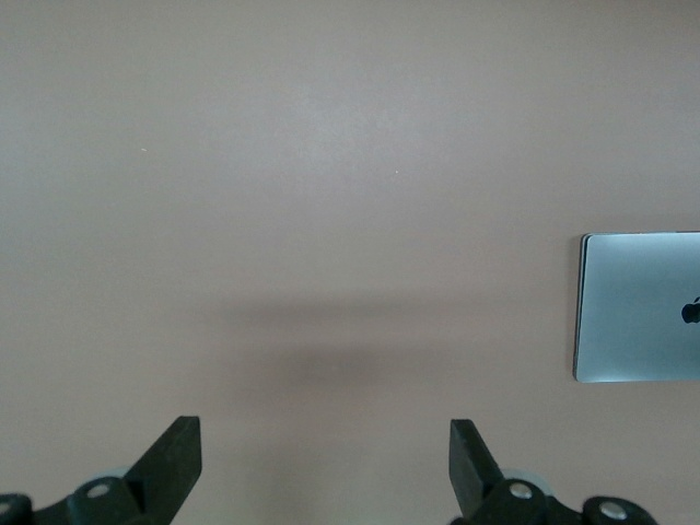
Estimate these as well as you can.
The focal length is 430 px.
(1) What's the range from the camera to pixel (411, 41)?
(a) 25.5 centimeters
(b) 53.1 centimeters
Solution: (b)
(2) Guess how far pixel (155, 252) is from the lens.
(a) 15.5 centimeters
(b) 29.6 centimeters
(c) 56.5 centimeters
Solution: (c)
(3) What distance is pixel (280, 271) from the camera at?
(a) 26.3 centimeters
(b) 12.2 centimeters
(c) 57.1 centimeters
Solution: (c)
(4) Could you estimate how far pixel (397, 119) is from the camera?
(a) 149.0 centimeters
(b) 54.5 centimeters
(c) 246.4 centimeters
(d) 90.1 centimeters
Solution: (b)
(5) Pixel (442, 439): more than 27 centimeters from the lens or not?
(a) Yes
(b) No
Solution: (a)
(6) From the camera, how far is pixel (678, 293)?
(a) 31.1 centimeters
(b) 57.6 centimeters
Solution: (b)
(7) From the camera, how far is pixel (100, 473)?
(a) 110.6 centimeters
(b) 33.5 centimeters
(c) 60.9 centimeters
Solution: (c)
